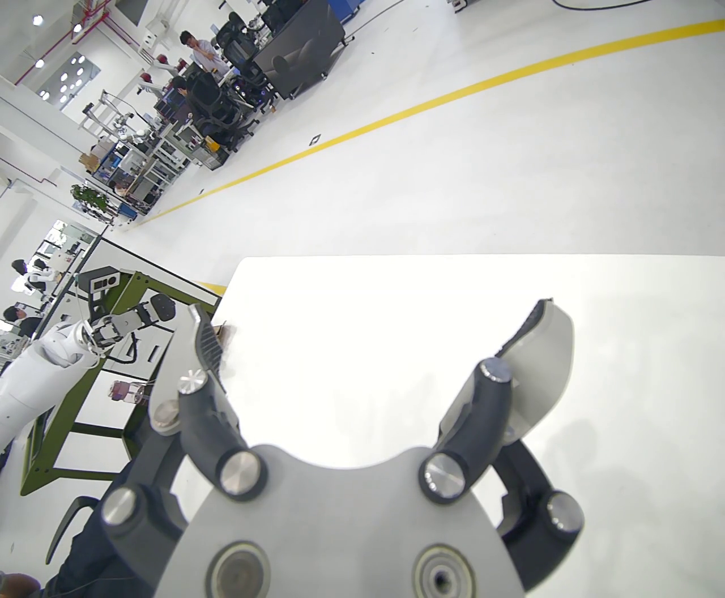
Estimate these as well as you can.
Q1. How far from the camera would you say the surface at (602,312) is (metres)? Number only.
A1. 0.27

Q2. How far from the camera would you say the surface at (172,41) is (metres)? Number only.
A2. 5.24

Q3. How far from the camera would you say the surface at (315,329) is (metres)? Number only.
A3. 0.51

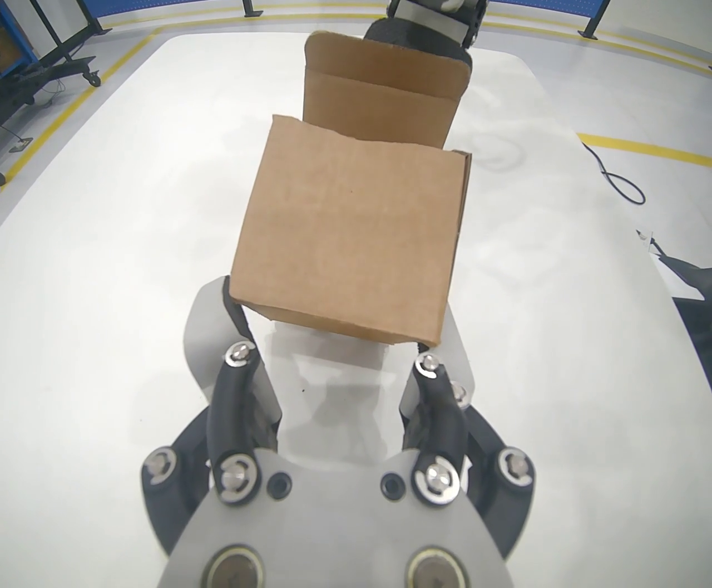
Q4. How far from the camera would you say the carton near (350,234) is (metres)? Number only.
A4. 0.10

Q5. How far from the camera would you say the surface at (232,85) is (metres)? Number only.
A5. 0.33

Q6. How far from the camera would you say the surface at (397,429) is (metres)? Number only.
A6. 0.15

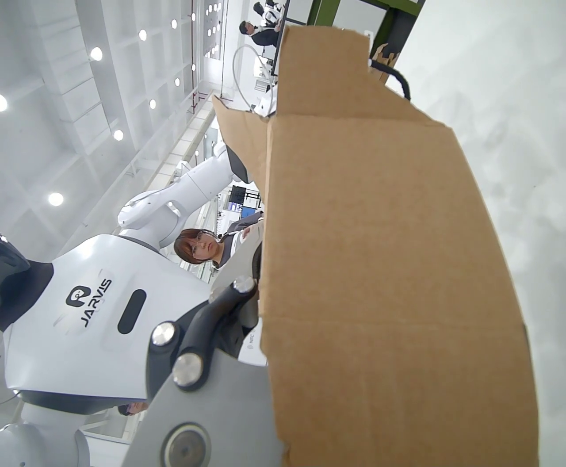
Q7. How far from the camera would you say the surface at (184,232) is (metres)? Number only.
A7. 1.07

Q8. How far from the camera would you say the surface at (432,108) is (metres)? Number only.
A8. 0.34

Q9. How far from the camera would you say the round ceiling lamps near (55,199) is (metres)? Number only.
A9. 3.62

